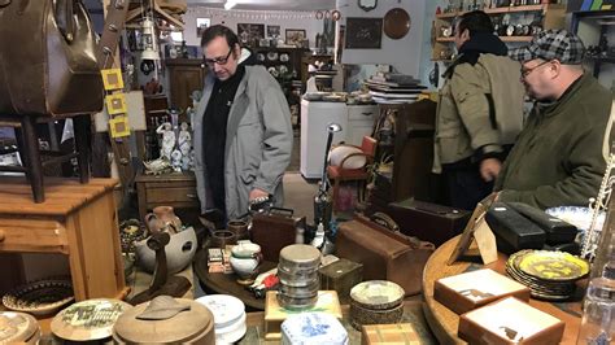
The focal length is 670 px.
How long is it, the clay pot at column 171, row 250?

approx. 0.7 feet

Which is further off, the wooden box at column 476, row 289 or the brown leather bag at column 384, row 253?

the brown leather bag

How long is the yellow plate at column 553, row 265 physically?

approx. 0.6 feet

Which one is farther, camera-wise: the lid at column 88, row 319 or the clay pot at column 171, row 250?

the clay pot

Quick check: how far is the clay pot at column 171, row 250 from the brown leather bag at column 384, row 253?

approx. 2.5 feet

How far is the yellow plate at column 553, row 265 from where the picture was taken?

approx. 6.2 feet

